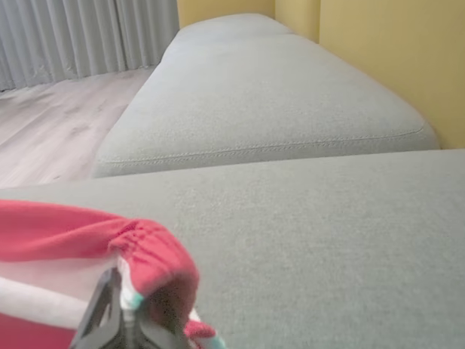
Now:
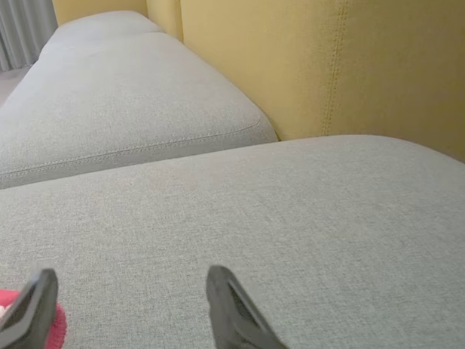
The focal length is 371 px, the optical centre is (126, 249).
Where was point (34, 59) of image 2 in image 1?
[152, 60]
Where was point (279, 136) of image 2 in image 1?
[443, 144]
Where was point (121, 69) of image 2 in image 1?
[258, 67]
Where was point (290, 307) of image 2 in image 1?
out of view
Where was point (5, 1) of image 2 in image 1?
[130, 4]
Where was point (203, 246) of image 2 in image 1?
[394, 243]
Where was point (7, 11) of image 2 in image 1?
[131, 14]
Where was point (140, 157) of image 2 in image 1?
[282, 155]
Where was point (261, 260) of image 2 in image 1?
out of view
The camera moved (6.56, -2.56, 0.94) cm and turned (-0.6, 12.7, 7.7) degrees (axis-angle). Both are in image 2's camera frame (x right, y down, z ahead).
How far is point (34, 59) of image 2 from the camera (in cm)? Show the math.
In image 1: (152, 60)
Lens distortion: small
Corrected for the turn = (152, 60) rotated by (0.6, -12.7, -7.7) degrees = (43, 56)
Shift in x = 43 - 34 = 9 px, too small to triangulate
Depth ~ 343.6 cm
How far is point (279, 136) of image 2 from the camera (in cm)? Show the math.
In image 1: (443, 144)
Lens distortion: too large to triangulate
Depth ~ 63.8 cm
